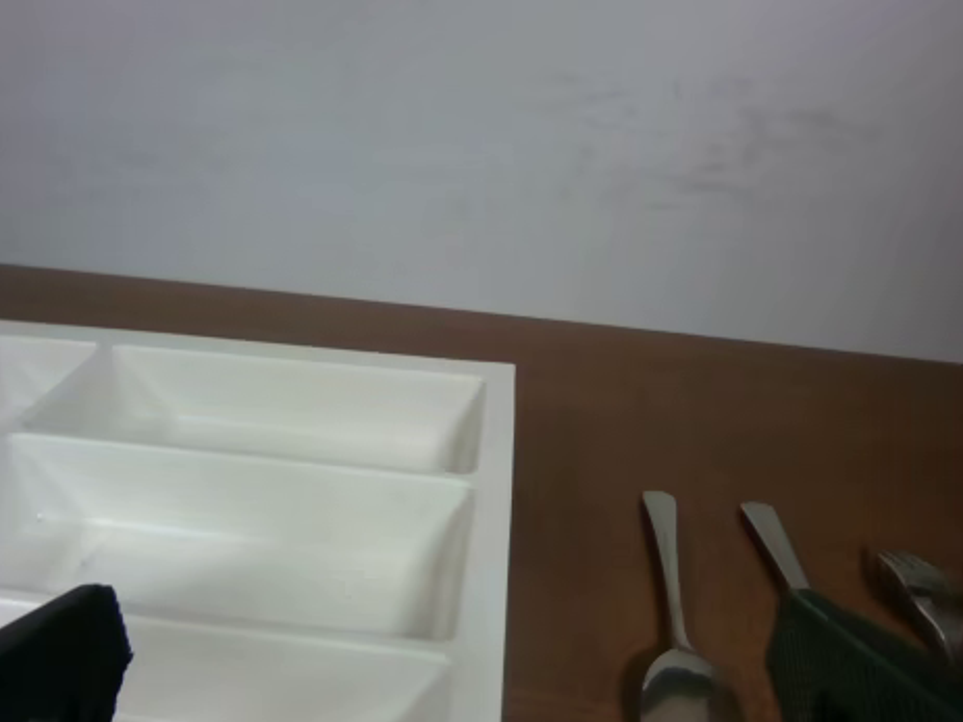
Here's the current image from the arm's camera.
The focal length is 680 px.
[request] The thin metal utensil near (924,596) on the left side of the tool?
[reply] no
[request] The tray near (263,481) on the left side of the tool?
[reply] yes
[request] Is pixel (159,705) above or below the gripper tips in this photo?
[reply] below
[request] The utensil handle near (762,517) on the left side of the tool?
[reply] no
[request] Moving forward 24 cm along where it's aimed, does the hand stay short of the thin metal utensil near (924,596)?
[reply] no
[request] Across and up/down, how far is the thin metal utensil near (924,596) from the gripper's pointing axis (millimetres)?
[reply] 235 mm to the right, 163 mm down
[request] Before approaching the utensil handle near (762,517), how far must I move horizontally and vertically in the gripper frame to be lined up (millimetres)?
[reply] 184 mm to the right, 165 mm down
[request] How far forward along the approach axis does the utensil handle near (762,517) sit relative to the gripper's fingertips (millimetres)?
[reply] 246 mm
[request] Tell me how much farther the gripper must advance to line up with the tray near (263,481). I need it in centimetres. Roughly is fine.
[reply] 21 cm
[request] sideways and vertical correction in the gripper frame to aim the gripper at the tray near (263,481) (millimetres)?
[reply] 89 mm to the left, 119 mm down
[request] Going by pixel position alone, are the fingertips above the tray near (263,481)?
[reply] no
